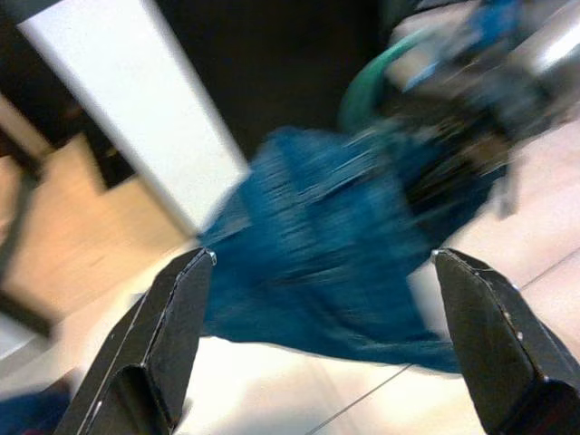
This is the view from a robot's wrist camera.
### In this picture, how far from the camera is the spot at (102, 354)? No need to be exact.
approx. 3in

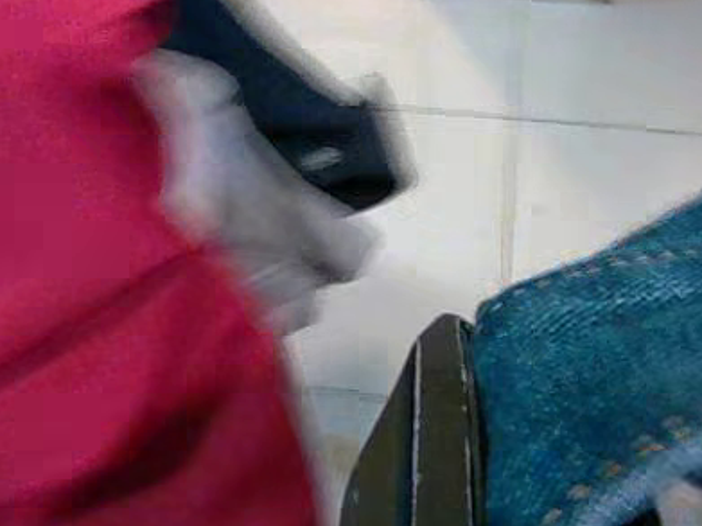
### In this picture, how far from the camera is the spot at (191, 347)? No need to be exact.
approx. 10in

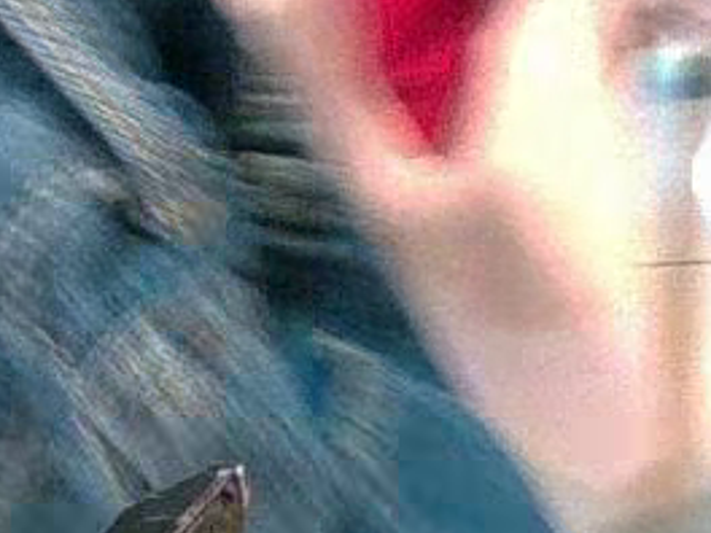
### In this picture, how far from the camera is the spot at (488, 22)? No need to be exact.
approx. 19in

